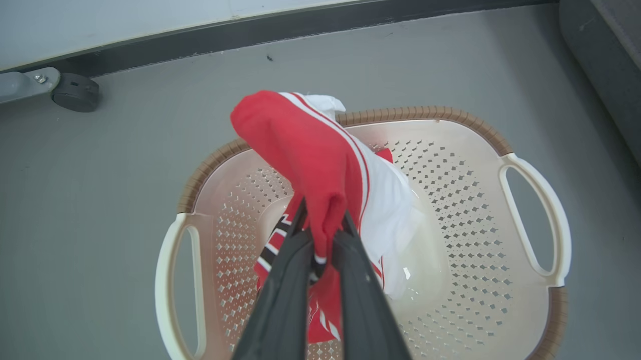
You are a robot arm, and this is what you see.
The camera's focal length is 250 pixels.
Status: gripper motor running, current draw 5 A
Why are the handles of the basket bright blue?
They aren't blue; they're off-white.
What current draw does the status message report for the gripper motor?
The status message reports a current draw of 5 A.
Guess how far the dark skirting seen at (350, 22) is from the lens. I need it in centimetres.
about 41.6 centimetres
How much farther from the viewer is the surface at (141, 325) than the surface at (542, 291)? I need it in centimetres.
about 11.1 centimetres
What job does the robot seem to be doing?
Moving clothing into or out of a basket
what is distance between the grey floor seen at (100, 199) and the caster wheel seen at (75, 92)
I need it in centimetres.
about 16.4 centimetres
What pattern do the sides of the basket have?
The sides of the basket are covered in many small holes.
